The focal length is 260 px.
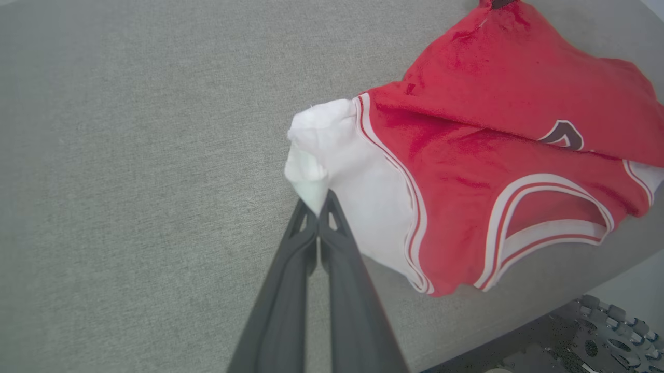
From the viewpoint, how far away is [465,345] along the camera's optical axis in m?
0.199

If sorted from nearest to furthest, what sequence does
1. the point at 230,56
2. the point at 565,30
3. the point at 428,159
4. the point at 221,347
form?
1. the point at 221,347
2. the point at 428,159
3. the point at 230,56
4. the point at 565,30

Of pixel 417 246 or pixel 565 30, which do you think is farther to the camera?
pixel 565 30

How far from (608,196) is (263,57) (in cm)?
35.6

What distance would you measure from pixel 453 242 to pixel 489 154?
0.293 ft

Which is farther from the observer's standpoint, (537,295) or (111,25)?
(111,25)

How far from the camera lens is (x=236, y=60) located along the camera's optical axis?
252 mm

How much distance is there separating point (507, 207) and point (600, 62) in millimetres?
222

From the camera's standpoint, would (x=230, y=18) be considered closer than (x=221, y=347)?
No

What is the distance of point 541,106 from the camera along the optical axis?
0.238 metres

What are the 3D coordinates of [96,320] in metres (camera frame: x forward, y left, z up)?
(0.168, 0.164, -0.101)

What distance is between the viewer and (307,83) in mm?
246

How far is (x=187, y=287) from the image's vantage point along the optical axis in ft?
0.592

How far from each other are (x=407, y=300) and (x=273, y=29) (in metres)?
0.293

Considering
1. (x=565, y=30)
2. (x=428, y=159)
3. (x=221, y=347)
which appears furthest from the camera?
(x=565, y=30)

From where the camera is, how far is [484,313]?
0.671 ft

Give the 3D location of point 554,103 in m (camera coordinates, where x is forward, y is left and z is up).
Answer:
(0.240, -0.216, 0.071)

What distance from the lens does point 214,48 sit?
0.843ft

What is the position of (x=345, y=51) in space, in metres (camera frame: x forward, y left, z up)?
(0.266, -0.014, 0.131)

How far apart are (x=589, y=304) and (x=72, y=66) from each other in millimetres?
850

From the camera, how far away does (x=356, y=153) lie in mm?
180

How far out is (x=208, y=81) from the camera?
241 mm

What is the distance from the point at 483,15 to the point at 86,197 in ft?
1.397
